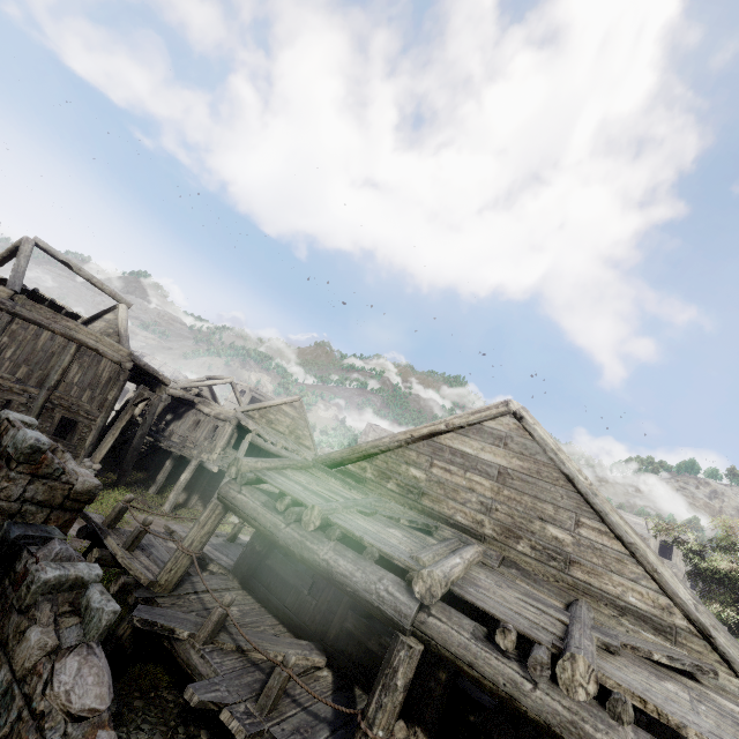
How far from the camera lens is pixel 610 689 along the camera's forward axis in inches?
165

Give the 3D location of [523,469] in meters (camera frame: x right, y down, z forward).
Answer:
(3.14, 2.03, 7.52)

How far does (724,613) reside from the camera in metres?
11.7

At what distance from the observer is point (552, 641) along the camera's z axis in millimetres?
4660

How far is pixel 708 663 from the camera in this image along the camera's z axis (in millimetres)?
5098

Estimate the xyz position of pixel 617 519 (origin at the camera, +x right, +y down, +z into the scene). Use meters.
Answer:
(4.34, 2.62, 6.47)

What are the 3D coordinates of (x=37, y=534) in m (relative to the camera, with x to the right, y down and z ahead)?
(-5.04, 2.50, 5.61)

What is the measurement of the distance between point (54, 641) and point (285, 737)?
3139mm

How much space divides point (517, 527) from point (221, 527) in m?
17.1

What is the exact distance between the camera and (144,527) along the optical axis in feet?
25.3

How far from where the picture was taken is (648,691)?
422 centimetres

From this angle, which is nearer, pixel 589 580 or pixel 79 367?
pixel 589 580

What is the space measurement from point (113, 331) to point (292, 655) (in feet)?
65.0

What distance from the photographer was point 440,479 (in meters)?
8.20

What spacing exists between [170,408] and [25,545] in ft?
79.5

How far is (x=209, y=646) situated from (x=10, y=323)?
49.6ft

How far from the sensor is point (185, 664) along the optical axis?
226 inches

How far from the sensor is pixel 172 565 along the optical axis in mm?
6953

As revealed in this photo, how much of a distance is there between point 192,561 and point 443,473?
537 centimetres

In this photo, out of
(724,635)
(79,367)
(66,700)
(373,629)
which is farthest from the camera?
(79,367)

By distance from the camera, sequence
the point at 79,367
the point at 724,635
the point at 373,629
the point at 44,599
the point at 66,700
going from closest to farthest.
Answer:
the point at 66,700
the point at 44,599
the point at 724,635
the point at 373,629
the point at 79,367

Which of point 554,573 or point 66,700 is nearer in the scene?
point 66,700

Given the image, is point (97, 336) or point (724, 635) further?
point (97, 336)
